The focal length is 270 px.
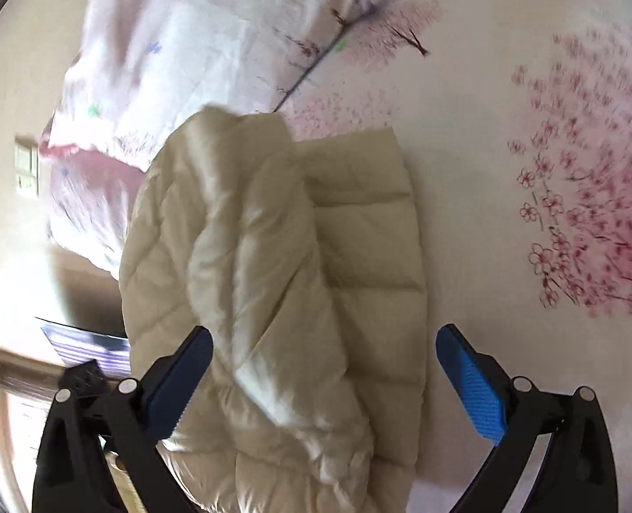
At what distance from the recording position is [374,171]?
142 millimetres

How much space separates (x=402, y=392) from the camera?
11.1 cm

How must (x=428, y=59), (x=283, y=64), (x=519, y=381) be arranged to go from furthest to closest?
(x=283, y=64) > (x=428, y=59) > (x=519, y=381)

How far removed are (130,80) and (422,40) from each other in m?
0.303

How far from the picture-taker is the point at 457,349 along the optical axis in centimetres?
8.6

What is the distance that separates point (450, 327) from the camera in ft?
0.316

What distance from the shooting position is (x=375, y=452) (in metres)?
0.109

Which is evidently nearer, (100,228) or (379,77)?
(379,77)

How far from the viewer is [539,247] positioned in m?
0.092

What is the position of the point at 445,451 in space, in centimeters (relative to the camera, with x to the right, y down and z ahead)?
(6.3, 9.6, 9.6)

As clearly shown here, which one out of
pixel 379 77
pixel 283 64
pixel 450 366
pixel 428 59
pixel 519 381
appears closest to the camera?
pixel 519 381

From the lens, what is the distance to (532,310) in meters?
0.090

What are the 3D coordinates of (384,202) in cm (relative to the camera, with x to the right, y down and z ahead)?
(3.6, -2.9, 13.9)

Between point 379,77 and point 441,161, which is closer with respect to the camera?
point 441,161

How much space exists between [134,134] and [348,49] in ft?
0.982

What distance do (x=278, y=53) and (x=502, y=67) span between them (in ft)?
0.723

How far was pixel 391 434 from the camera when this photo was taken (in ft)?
0.349

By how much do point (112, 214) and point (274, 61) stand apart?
420 mm

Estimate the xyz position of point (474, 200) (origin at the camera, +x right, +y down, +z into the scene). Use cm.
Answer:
(8.2, -2.9, 12.2)

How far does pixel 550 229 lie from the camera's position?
0.089 m

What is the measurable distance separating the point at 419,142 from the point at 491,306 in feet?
0.354

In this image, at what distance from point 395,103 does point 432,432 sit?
8.32 inches

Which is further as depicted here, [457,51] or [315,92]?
[315,92]
